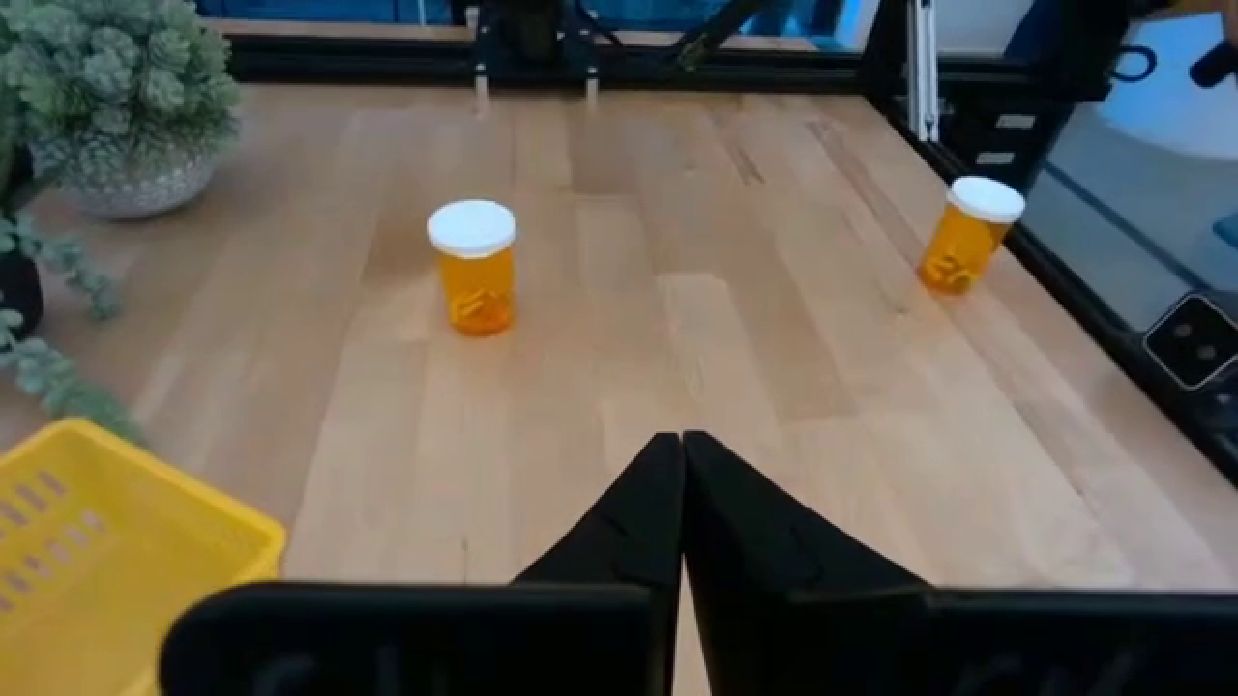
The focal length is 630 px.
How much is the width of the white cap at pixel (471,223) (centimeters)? Maybe 4.5 cm.
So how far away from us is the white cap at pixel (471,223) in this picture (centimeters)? That's 32.9 cm.
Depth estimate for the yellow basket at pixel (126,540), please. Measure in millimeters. Roughly 255 mm.
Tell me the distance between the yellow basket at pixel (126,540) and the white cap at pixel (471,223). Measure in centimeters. They're about 20.5 cm apart.
